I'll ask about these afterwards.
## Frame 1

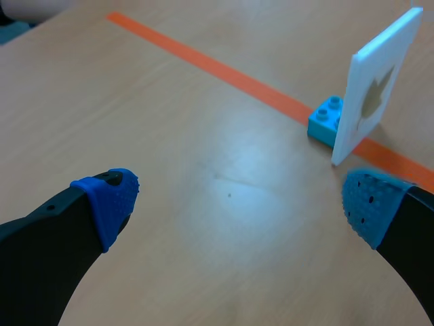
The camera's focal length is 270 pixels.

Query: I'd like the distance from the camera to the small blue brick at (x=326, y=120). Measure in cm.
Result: 20.8 cm
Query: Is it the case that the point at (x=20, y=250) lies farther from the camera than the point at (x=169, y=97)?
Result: no
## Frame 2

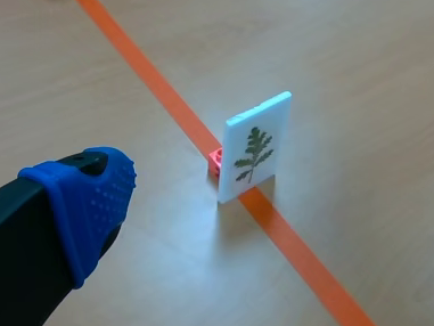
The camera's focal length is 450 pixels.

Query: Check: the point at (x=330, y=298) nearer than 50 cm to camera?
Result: yes
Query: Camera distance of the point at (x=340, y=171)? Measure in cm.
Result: 38.7 cm
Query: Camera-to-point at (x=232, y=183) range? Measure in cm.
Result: 35.2 cm
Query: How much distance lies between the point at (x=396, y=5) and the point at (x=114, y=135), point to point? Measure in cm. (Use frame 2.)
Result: 40.2 cm
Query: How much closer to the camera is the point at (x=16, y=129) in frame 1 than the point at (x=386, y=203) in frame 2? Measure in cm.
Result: 7.5 cm
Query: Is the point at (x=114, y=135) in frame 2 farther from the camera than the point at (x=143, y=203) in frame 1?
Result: yes
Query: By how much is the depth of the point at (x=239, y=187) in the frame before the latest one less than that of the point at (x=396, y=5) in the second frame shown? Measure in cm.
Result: 34.9 cm
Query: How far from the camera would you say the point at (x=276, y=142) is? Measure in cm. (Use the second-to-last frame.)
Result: 22.5 cm
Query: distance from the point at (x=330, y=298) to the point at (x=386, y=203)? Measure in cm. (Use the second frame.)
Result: 10.2 cm
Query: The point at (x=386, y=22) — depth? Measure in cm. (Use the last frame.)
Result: 53.1 cm
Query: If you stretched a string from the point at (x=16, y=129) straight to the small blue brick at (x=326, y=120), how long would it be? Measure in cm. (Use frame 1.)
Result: 32.0 cm
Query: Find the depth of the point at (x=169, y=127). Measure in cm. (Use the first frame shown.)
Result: 25.5 cm
